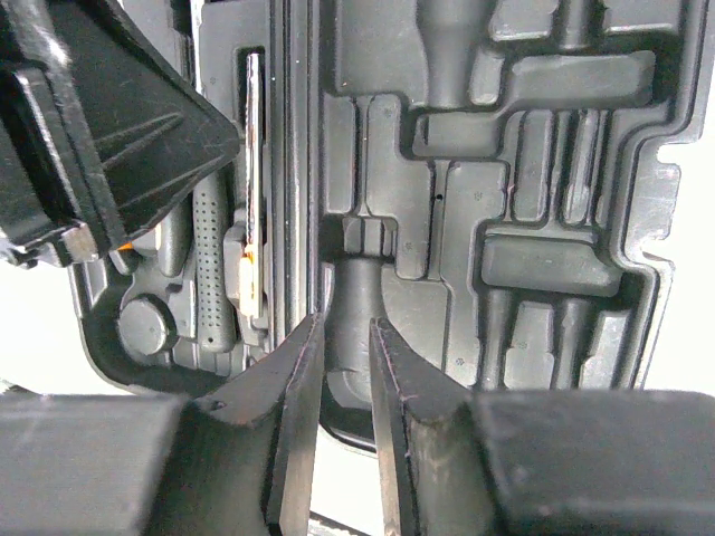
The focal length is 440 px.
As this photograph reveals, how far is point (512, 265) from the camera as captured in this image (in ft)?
0.637

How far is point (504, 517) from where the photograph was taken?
3.3 cm

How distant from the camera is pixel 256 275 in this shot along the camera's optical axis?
0.218 meters

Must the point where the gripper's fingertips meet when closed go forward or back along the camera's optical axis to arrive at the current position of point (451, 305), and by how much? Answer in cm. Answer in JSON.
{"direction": "forward", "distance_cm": 4.3}

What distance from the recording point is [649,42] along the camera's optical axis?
0.156 metres

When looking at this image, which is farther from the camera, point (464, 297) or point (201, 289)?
point (201, 289)

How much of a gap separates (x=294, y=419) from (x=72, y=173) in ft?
0.266

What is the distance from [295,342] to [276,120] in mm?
119

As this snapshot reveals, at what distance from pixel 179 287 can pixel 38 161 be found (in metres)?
0.153

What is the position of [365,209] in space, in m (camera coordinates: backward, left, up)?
(-0.200, -0.007, 0.029)

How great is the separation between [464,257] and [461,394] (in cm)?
11.3

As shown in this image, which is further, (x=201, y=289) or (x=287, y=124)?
(x=201, y=289)

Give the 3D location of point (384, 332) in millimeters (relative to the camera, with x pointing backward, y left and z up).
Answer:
(-123, -9, -16)

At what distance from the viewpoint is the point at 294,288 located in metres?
0.211

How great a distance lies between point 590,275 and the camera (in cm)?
18.4

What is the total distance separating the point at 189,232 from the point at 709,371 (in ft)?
0.839

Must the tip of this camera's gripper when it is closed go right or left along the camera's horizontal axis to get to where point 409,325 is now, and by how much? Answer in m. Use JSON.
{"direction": "right", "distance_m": 0.030}

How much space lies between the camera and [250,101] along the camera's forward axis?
0.204 metres

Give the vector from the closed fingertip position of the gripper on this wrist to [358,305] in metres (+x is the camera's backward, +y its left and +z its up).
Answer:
(-0.068, -0.005, 0.002)

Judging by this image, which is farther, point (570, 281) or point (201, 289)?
point (201, 289)

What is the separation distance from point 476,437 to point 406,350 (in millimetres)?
70

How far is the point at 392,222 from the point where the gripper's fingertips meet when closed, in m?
0.066

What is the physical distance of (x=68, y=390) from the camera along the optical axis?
33.3cm

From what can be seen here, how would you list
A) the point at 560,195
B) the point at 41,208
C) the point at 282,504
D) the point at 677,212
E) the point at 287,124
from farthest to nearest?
the point at 287,124, the point at 560,195, the point at 677,212, the point at 41,208, the point at 282,504

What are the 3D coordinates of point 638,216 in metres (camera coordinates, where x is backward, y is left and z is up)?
(-0.153, -0.101, 0.020)

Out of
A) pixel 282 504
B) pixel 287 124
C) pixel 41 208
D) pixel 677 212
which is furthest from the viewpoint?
pixel 287 124

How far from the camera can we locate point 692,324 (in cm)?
18.4
